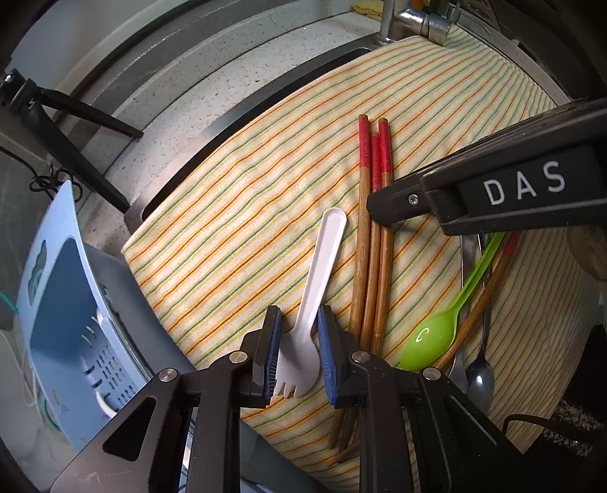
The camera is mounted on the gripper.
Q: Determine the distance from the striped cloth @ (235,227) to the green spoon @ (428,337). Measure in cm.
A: 12.8 centimetres.
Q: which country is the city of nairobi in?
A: nairobi is in kenya.
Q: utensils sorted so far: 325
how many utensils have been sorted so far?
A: 325 utensils
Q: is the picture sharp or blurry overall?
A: fairly sharp overall
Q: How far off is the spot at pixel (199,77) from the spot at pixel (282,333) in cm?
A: 30.7 centimetres.
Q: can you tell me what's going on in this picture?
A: a gripper is positioned over some utensils laid out on a striped cloth, with a blue plastic container off to the side.
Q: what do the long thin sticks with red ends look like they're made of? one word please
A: wood
